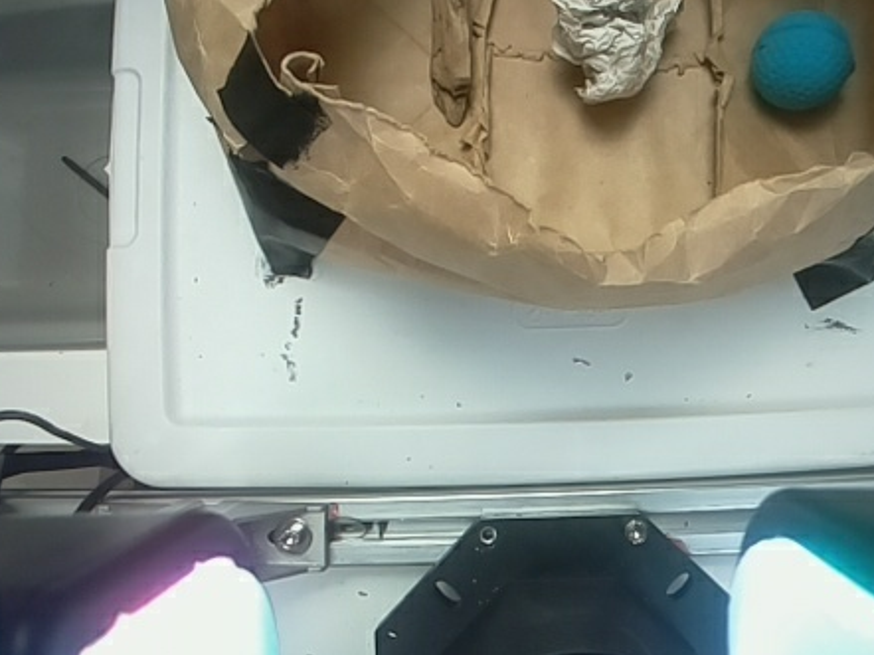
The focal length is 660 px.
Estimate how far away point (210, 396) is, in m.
0.280
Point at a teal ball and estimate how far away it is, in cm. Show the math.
Position in the image: (805, 60)
Endpoints: (752, 61), (853, 61)
Size in pixels = 853 - 752 = 101 px
Physical size ~ 3.9 cm
Depth = focal length * physical size / size in pixels = 660 * 3.9 / 101 = 25.5 cm
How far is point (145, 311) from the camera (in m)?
0.283
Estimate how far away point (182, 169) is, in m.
0.286
